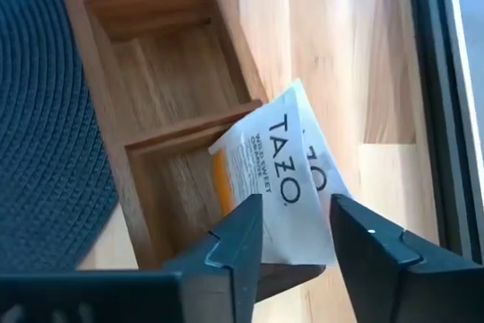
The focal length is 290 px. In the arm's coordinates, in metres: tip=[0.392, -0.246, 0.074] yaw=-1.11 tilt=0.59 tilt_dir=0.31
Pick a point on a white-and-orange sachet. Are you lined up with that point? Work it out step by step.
White-and-orange sachet: at (275, 183)
Where the gripper would land: (302, 211)
Error right in the picture ≈ -0.010 m
Error up in the picture ≈ 0.011 m
Picture right, in the arm's axes = (cos(yaw), sin(yaw)) = (cos(-1.11), sin(-1.11)) = (0.445, -0.896)
Picture up, in the arm's axes = (-sin(yaw), cos(yaw)) = (0.896, 0.445)
Move = error right × picture right + error up × picture up = -0.010 × (0.445, -0.896) + 0.011 × (0.896, 0.445) = (0.005, 0.014) m
Goal = tip + move = (0.392, -0.246) + (0.005, 0.014) = (0.397, -0.232) m
Distance to move = √(0.005² + 0.014²) = 0.015 m
Lined up (within 0.02 m)? 0.015 < 0.02, so yes
